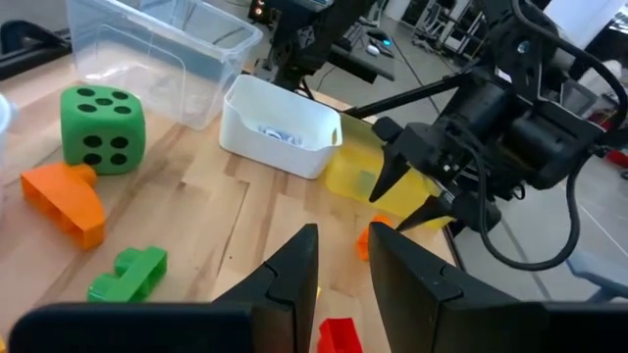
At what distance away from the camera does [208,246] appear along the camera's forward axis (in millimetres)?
366

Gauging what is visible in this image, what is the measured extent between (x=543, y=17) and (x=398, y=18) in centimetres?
582.2

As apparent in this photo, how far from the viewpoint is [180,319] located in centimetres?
3.5

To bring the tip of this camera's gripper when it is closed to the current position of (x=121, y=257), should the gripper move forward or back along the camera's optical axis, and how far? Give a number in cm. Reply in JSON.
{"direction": "forward", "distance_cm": 18.2}

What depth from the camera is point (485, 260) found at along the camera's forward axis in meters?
2.13

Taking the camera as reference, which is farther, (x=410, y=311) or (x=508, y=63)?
(x=508, y=63)

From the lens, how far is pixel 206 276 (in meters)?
0.34

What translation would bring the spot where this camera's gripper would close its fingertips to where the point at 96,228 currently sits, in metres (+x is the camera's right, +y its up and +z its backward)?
(-0.220, -0.028, -0.191)

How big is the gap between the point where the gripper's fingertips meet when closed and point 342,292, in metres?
0.31

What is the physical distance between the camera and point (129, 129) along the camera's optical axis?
1.173ft

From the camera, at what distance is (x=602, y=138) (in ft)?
0.98

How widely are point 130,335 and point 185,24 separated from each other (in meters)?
0.63

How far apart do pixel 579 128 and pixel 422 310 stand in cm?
33.6

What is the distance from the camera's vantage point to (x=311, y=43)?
0.60 metres

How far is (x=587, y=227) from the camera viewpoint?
299.4 centimetres

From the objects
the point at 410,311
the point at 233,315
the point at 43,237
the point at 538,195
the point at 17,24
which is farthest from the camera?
the point at 538,195

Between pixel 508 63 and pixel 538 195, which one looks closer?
pixel 508 63

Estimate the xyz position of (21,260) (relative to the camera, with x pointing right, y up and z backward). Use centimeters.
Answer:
(-26.2, -7.2, -27.9)

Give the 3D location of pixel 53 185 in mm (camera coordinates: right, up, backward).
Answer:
(-259, -6, -310)

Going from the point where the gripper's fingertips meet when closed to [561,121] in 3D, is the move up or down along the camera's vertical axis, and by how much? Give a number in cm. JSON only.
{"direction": "up", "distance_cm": 7.6}

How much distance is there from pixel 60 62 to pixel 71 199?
0.33 m

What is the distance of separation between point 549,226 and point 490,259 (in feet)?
4.11

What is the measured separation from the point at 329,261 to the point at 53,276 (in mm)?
290

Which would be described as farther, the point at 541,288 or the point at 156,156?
the point at 541,288

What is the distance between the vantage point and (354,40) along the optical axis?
1224 mm

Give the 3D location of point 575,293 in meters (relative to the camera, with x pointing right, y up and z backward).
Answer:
(1.851, -0.818, -2.247)

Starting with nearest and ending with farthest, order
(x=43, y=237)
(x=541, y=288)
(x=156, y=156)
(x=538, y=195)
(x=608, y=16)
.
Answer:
1. (x=43, y=237)
2. (x=156, y=156)
3. (x=541, y=288)
4. (x=538, y=195)
5. (x=608, y=16)
